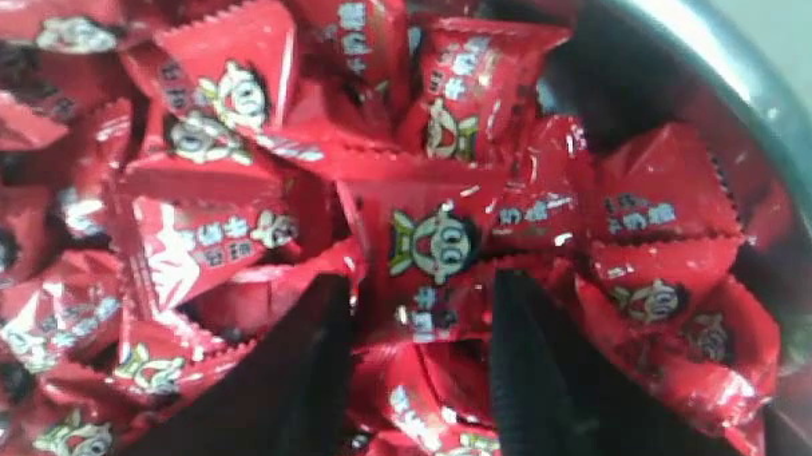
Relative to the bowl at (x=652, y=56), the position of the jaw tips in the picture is lower.
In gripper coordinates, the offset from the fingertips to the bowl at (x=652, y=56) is 0.037 m right, 0.048 m up and 0.003 m forward.
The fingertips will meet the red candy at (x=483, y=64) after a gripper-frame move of 0.011 m right, 0.044 m up and 0.013 m forward.
